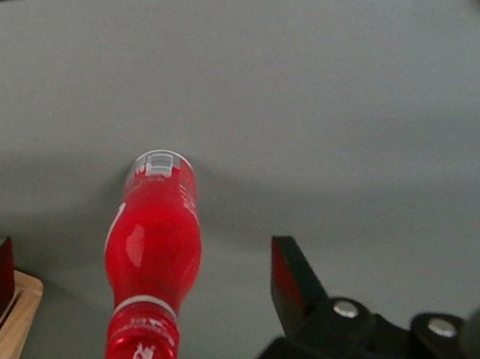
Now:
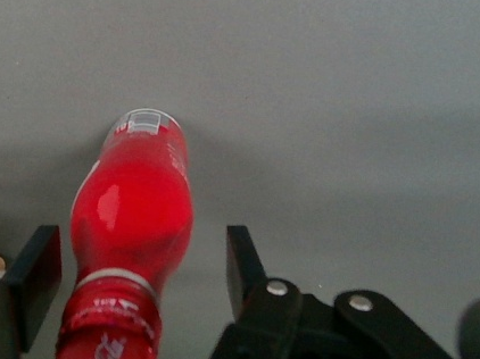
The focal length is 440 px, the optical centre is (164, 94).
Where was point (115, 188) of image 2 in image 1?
[139, 228]
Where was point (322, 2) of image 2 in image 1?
[308, 55]
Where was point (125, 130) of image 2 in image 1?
[144, 172]
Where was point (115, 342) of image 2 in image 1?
[147, 349]
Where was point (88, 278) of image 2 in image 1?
[124, 303]
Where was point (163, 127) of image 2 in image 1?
[175, 169]
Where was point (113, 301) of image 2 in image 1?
[144, 320]
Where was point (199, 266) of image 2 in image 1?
[210, 284]
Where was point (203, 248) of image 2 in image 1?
[212, 268]
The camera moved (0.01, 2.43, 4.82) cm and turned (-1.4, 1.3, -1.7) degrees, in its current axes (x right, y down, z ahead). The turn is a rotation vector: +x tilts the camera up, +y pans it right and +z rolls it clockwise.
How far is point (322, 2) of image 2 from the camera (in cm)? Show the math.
In image 1: (308, 55)
Lens distortion: small
With the camera's turn undone = (308, 55) rotated by (1.4, -1.3, 1.7) degrees = (299, 49)
Parallax in y = 49 - 2 = 47 px
Pixels from centre = 49 - 94 = -45 px
Depth = (focal length · move down - pixels from centre · move ahead) / parallax = (440 · 2.43 - (-45) · 4.82) / 47 = (1069.2 - (-216.9)) / 47 = 1286.1 / 47 = 27.4 cm
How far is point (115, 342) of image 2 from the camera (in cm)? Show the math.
In image 1: (147, 349)
Lens distortion: small
With the camera's turn undone = (147, 349) rotated by (1.4, -1.3, 1.7) degrees = (130, 334)
Parallax in x = 130 - 115 = 15 px
Pixels from centre = 130 - 164 = -34 px
Depth = (focal length · move right - pixels from centre · move ahead) / parallax = (440 · 0.01 - (-34) · 4.82) / 15 = (4.4 - (-163.88)) / 15 = 168.28 / 15 = 11.2 cm
